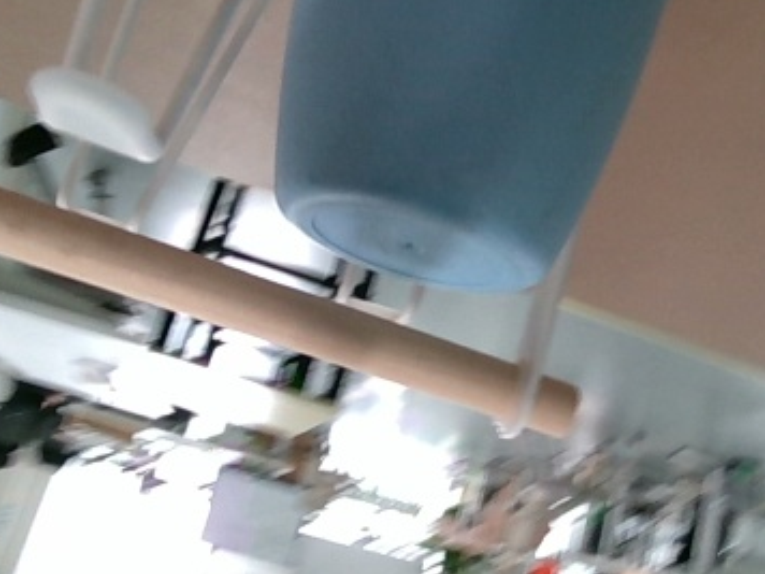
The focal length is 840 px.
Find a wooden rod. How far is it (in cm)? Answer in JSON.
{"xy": [149, 271], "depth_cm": 17.2}
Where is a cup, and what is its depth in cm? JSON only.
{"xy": [495, 26], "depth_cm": 13.3}
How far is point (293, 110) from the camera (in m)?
0.15
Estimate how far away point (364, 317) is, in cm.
18.4
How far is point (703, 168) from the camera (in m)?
0.41
